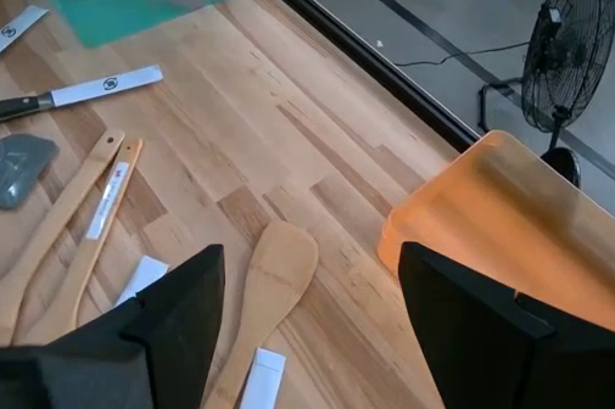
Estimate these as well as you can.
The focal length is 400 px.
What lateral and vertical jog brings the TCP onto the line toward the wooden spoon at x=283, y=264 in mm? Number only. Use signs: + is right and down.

[-10, +149]

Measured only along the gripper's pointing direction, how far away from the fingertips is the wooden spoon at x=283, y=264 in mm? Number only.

239

